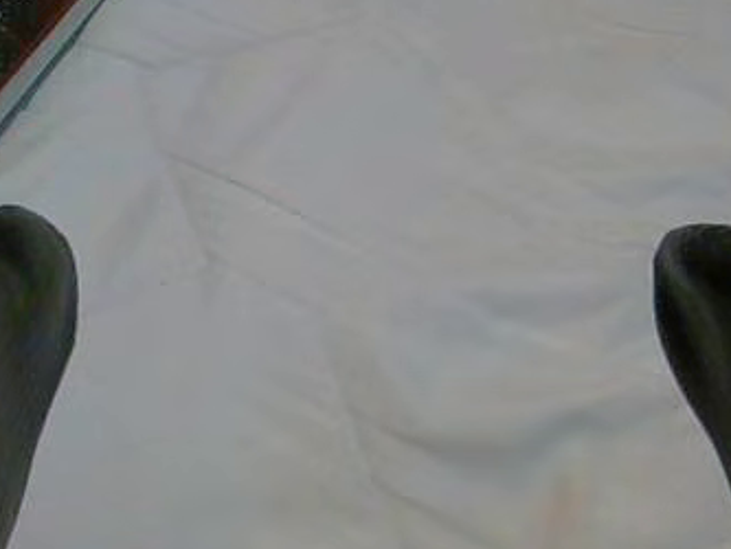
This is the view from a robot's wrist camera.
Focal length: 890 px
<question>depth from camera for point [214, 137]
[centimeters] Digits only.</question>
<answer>29.9</answer>
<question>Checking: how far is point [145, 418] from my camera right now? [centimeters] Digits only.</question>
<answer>24.2</answer>
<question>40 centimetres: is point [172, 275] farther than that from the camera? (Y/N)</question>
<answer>N</answer>
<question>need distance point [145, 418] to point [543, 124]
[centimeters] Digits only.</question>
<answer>19.2</answer>
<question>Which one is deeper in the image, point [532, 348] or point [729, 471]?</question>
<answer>point [532, 348]</answer>
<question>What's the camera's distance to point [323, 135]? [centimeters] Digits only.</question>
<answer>31.4</answer>
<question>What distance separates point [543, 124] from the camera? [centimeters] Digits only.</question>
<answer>34.8</answer>
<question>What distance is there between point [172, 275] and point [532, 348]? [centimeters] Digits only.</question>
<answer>11.4</answer>
